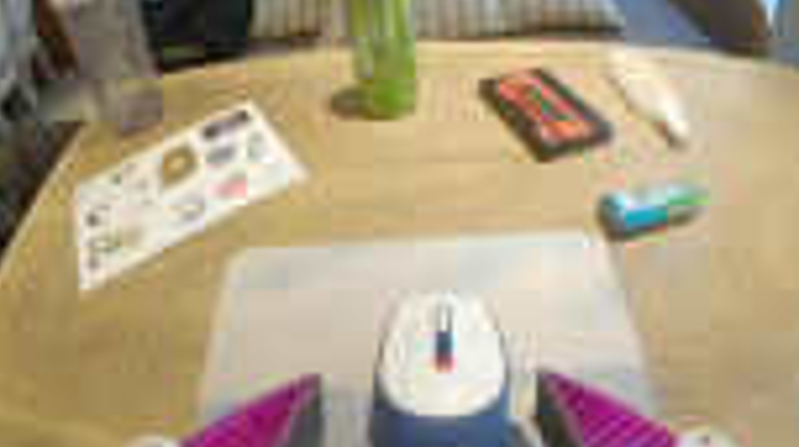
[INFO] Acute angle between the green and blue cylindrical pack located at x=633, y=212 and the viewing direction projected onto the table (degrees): 88
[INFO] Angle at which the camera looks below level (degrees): 47
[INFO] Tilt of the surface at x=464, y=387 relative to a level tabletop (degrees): 2
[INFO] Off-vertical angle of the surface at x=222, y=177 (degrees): 90
